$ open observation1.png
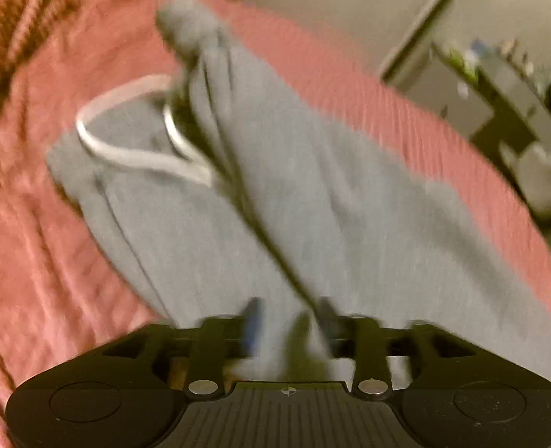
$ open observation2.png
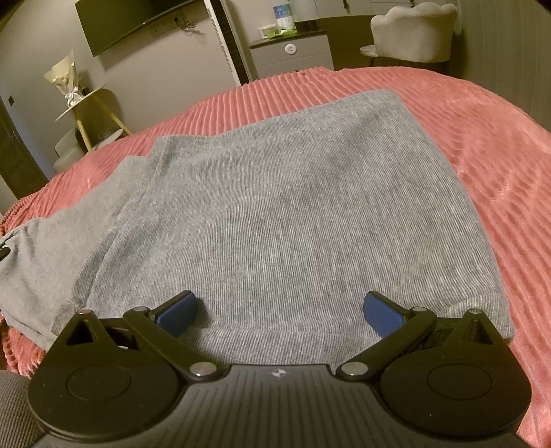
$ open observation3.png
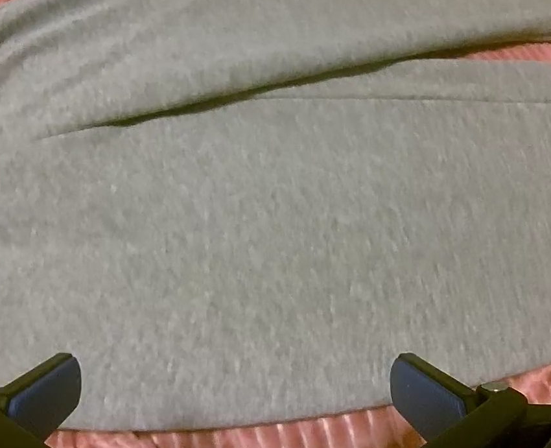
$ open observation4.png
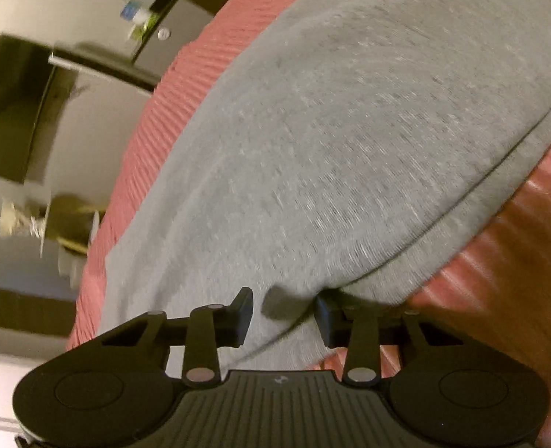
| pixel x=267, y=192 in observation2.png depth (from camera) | 20.6cm |
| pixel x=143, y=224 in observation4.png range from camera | 32.0cm |
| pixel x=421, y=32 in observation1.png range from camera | 107.7cm |
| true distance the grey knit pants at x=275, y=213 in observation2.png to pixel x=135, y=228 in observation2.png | 13.1cm |
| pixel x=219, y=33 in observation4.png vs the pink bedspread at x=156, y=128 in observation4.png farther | the pink bedspread at x=156, y=128 in observation4.png |
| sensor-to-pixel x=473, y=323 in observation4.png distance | 9.2cm |
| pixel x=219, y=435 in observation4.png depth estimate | 3.9cm |
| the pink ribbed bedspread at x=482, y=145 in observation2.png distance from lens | 19.9cm |
